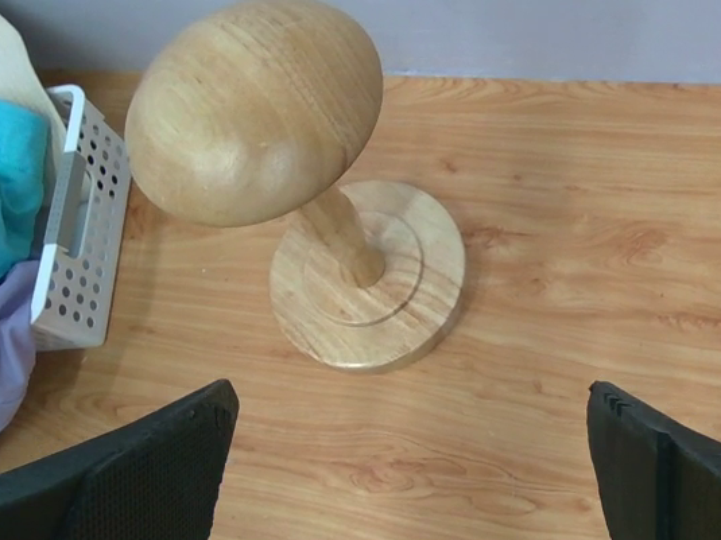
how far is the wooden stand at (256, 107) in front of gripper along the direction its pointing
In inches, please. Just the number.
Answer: 5.4
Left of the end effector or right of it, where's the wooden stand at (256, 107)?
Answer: left
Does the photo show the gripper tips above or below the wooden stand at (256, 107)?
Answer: below
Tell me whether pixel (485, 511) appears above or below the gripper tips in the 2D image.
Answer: below
